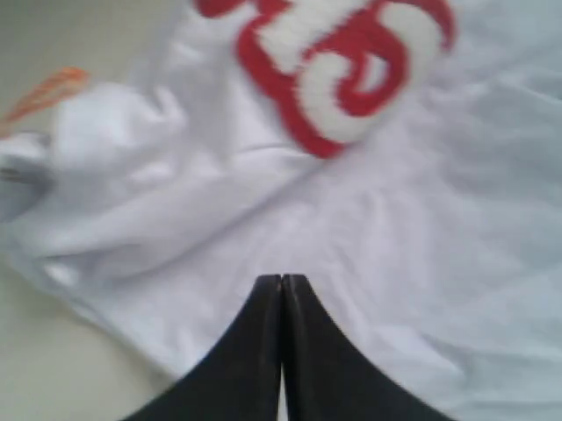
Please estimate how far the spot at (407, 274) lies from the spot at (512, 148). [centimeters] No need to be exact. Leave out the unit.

8

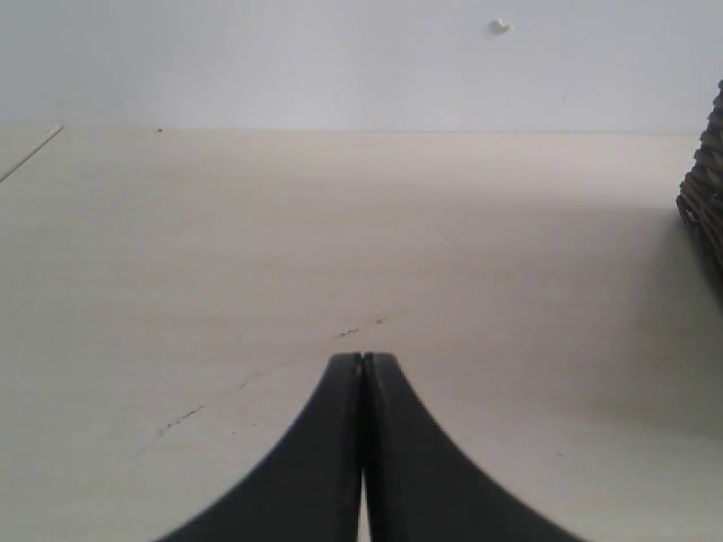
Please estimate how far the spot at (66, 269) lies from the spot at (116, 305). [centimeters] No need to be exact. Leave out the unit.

7

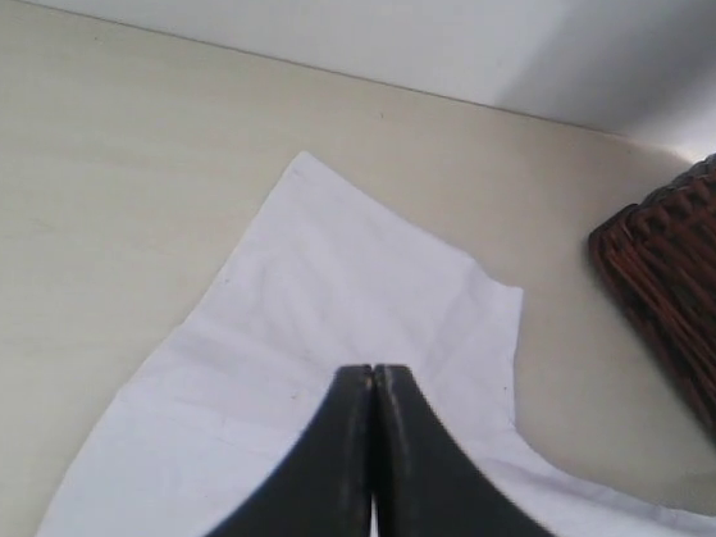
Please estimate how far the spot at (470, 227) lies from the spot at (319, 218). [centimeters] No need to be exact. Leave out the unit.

11

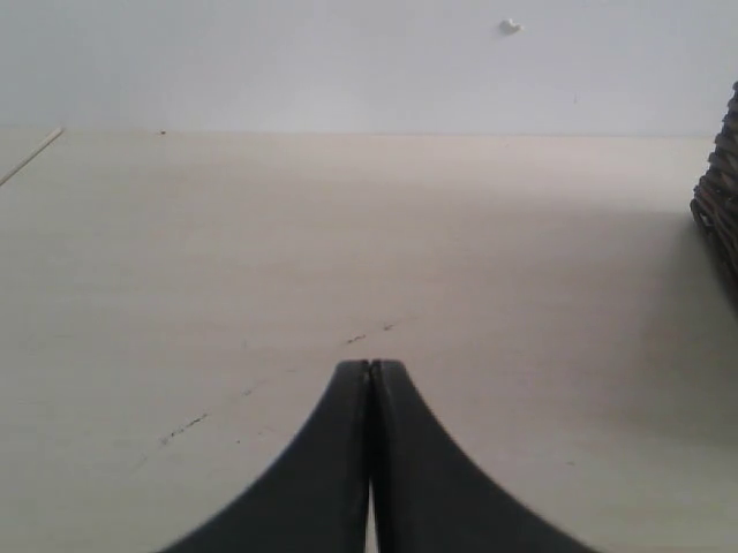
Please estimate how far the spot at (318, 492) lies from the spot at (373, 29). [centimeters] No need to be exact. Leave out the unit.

61

